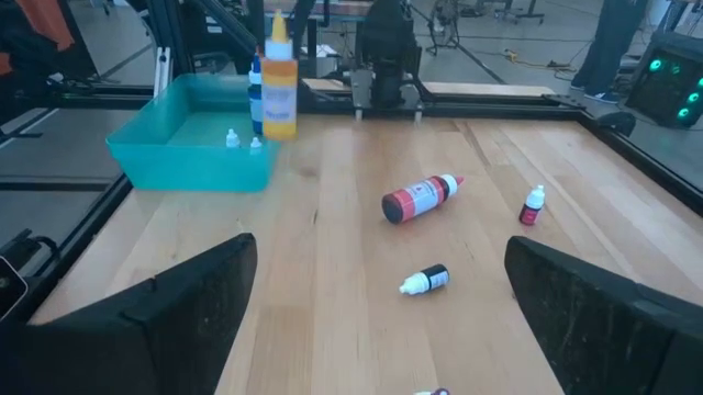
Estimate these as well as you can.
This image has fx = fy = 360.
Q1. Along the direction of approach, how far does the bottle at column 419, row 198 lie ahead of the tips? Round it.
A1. 28 centimetres

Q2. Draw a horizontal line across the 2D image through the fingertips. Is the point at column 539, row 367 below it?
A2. yes

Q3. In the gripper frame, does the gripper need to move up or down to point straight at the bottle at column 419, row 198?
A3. down

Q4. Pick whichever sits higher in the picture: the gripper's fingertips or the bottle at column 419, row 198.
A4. the bottle at column 419, row 198

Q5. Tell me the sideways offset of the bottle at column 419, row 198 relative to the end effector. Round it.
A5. right: 7 centimetres

